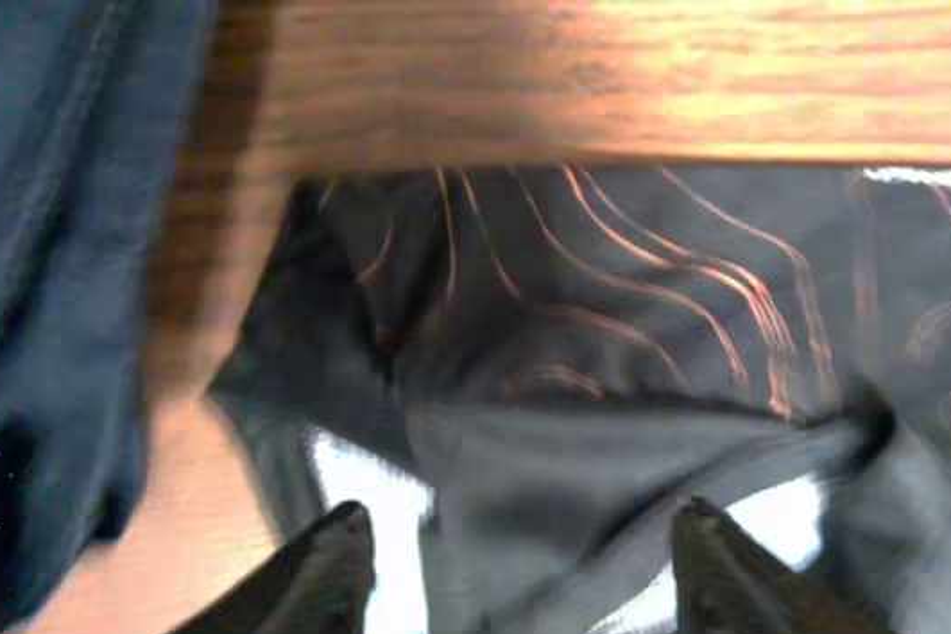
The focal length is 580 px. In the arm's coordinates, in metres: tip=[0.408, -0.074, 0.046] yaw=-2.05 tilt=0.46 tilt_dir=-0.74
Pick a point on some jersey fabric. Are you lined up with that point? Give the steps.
Jersey fabric: pixel (593, 305)
Going straight down, the gripper lands at: (495, 451)
Offset right in the image ~ 0.026 m
Offset up in the image ~ 0.037 m
Image right, in the arm's axes = (cos(yaw), sin(yaw)) = (cos(-2.05), sin(-2.05)) = (-0.461, -0.887)
Image up, in the arm's axes = (-sin(yaw), cos(yaw)) = (0.887, -0.461)
Move = offset right * image right + offset up * image up = 0.026 * (-0.461, -0.887) + 0.037 * (0.887, -0.461) = (0.021, -0.040) m
Goal = tip + move = (0.408, -0.074) + (0.021, -0.040) = (0.429, -0.114) m
Distance to move = sqrt(0.021**2 + (-0.040)**2) = 0.045 m
Lined up (within 0.02 m)? 0.045 >= 0.02, so no
